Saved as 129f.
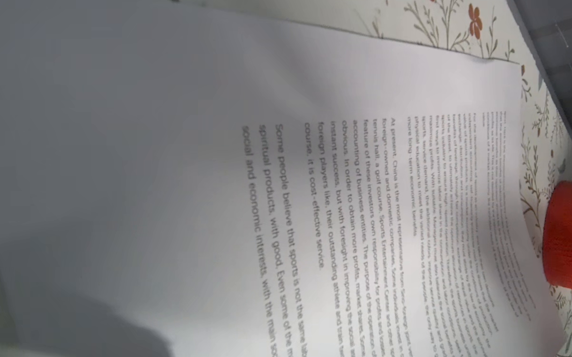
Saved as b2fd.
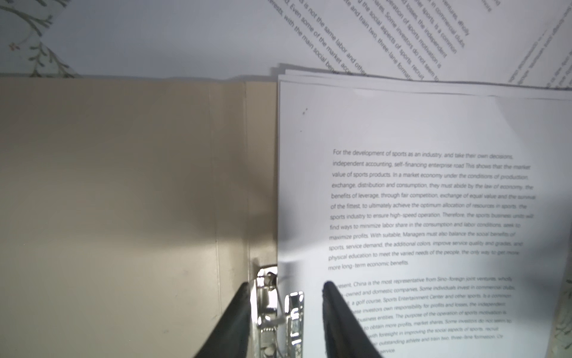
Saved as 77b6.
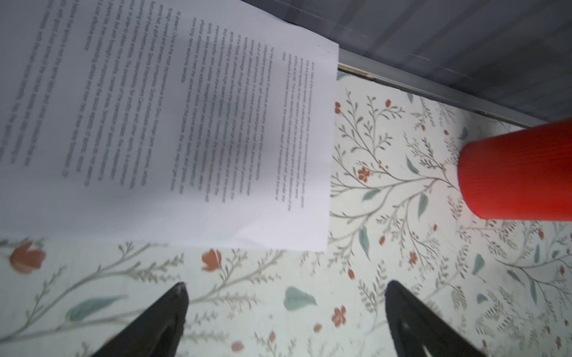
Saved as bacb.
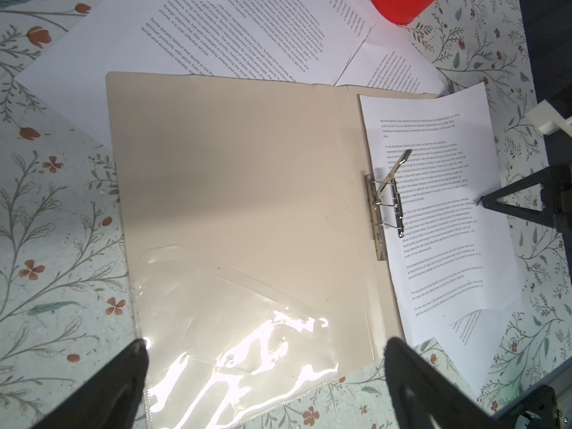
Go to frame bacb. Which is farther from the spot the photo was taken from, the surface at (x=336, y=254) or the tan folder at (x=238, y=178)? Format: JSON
{"estimate": "surface at (x=336, y=254)"}
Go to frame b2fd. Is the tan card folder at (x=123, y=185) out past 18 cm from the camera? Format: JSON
{"estimate": false}
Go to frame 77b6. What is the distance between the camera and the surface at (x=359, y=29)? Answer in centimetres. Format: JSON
{"estimate_cm": 23.3}
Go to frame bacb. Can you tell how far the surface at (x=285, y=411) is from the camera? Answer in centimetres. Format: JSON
{"estimate_cm": 23.7}
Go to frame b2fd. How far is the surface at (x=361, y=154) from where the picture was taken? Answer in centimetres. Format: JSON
{"estimate_cm": 12.8}
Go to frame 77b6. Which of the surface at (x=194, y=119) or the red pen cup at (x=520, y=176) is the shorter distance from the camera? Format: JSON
{"estimate": "surface at (x=194, y=119)"}
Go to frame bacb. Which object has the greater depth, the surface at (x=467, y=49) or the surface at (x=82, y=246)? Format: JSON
{"estimate": "surface at (x=467, y=49)"}
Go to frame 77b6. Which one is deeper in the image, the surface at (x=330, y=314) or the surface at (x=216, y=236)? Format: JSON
{"estimate": "surface at (x=330, y=314)"}
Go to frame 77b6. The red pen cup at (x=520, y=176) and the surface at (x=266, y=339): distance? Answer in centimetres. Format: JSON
{"estimate_cm": 30.2}
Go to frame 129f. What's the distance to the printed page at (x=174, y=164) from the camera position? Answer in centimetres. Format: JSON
{"estimate_cm": 10.0}
